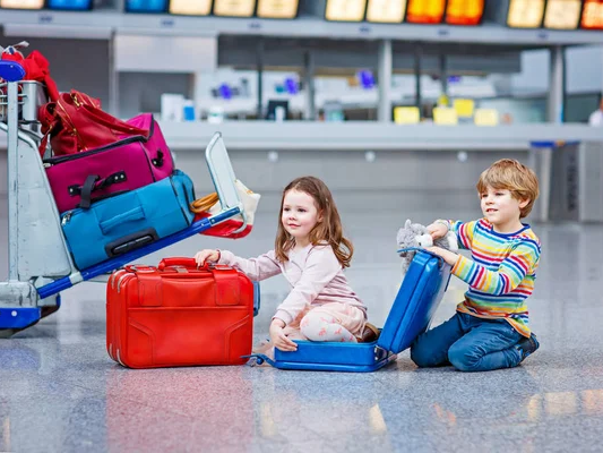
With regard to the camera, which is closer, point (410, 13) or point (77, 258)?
point (77, 258)

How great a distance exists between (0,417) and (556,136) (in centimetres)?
1075

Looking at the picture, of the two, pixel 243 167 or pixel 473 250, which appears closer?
pixel 473 250

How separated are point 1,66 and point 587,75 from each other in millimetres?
11388

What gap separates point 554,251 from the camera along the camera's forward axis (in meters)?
7.40

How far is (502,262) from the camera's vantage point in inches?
120

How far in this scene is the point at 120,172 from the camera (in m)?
3.64

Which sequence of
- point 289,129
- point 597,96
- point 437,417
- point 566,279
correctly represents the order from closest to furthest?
point 437,417
point 566,279
point 289,129
point 597,96

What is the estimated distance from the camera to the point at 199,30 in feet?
35.9

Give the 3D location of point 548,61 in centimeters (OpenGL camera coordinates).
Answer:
(352, 235, -1310)

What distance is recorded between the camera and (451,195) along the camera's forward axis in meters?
12.2

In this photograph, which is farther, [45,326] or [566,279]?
[566,279]

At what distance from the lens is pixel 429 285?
9.70ft

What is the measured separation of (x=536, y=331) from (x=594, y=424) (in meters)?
1.53

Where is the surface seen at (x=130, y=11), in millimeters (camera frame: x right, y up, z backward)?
(-2001, 2512, -10731)

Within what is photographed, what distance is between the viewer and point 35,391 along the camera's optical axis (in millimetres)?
2751

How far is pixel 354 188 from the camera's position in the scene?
11856 mm

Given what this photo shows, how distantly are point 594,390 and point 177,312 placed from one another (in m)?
1.35

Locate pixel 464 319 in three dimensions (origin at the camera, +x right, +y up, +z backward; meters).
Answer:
(0.56, -0.32, -3.18)

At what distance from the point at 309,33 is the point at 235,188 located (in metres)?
7.86

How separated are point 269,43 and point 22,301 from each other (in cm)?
889

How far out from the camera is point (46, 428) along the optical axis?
90.8 inches

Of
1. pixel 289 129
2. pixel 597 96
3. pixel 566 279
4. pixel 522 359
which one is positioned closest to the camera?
pixel 522 359
